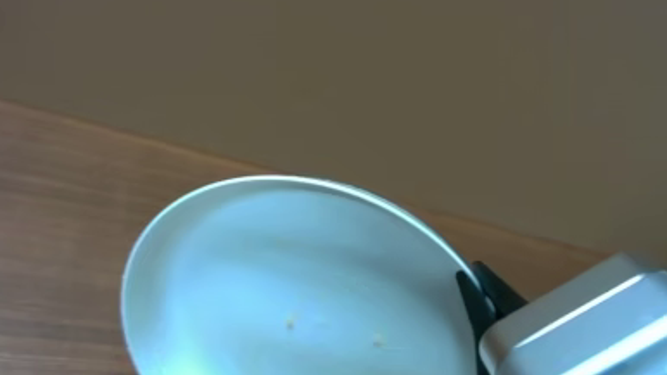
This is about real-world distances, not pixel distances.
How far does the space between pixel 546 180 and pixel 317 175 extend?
0.27 metres

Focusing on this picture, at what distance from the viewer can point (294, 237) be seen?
0.24 m

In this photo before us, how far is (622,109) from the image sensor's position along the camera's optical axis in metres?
0.58

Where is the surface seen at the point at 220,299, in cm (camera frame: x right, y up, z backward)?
(-5.2, -5.3, -26.6)

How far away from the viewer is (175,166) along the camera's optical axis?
616 millimetres

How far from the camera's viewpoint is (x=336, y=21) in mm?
524

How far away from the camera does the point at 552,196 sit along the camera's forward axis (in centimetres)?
67.1

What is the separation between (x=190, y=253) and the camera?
0.821ft

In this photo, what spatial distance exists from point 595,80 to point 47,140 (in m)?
0.55

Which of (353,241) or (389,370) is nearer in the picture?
(353,241)

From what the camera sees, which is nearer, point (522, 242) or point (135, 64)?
point (135, 64)

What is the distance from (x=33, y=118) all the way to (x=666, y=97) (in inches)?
25.69

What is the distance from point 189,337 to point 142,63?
1.204 feet

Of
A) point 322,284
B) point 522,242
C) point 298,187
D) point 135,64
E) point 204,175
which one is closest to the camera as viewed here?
point 298,187

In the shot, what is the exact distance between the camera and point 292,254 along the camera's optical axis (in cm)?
24.6

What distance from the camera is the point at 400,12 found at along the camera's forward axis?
51.2 cm

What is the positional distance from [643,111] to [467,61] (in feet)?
0.68

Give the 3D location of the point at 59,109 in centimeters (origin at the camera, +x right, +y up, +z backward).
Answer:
(-28.1, 7.9, -61.2)

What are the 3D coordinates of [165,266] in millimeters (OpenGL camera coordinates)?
(-73, -35, -253)

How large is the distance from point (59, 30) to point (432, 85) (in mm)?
354

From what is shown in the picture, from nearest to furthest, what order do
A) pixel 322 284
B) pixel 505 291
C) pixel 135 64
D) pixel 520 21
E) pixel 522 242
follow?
1. pixel 505 291
2. pixel 322 284
3. pixel 520 21
4. pixel 135 64
5. pixel 522 242

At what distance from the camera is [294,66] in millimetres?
560

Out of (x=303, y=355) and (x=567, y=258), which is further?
(x=567, y=258)
